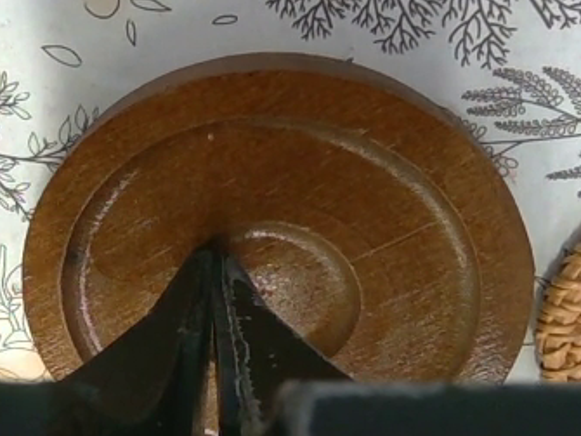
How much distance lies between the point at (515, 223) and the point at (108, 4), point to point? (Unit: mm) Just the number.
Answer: 90
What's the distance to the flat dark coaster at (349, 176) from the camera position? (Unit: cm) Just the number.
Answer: 13.4
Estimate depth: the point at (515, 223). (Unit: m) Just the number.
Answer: 0.138
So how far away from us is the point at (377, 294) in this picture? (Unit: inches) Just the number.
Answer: 5.8
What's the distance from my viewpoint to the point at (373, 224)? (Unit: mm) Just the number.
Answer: 139
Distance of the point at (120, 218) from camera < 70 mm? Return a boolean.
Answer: False
